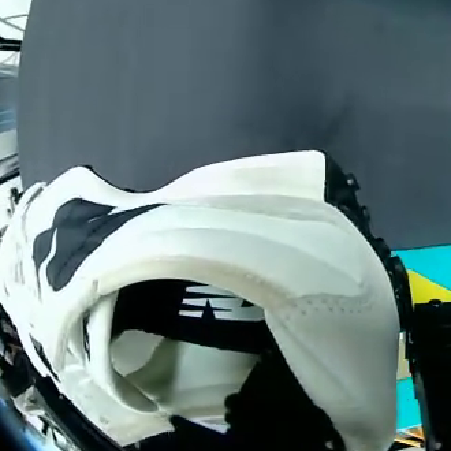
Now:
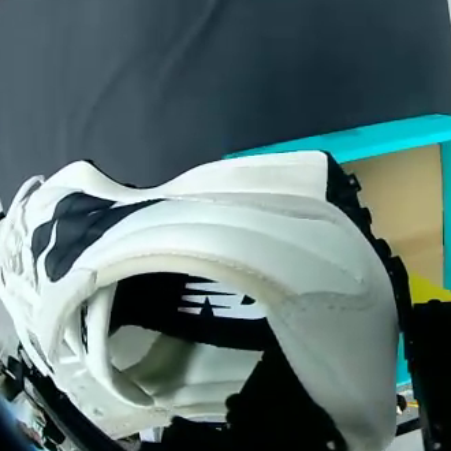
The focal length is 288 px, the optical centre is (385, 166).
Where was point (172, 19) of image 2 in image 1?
[281, 116]
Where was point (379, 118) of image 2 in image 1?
[444, 238]
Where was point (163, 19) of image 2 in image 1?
[269, 112]
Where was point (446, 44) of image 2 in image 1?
out of view
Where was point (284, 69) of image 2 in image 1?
[383, 193]
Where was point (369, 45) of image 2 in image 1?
out of view
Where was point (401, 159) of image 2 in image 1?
out of view
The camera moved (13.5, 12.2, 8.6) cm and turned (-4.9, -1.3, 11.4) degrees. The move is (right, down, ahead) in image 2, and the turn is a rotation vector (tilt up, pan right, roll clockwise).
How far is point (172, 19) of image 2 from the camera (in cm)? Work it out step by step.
Match in image 1: (281, 116)
Lens distortion: too large to triangulate
Depth by eye ≈ 25.8 cm
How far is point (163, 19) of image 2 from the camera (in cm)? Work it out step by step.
Match in image 1: (269, 112)
Lens distortion: too large to triangulate
Depth by eye ≈ 25.2 cm
